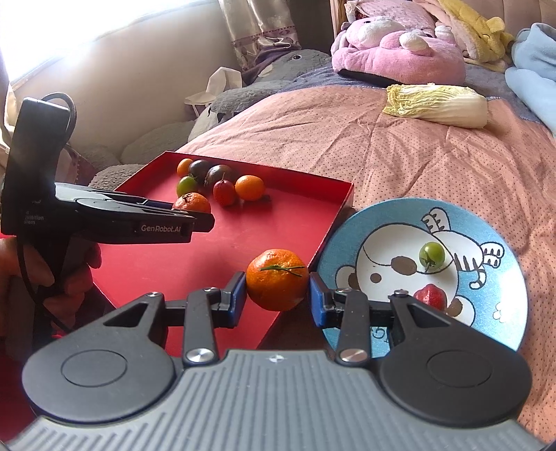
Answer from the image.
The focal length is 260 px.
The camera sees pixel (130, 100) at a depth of 105.0 cm.
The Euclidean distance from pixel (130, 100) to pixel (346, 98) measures 109.1 cm.
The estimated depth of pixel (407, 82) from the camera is 46.5 cm.
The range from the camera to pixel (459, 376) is 4.0 cm.
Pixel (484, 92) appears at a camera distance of 48.6 cm.
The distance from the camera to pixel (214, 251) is 27.7 cm.
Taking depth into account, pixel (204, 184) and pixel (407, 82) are 47.6 cm apart.
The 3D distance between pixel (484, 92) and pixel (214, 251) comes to 78.3 cm.
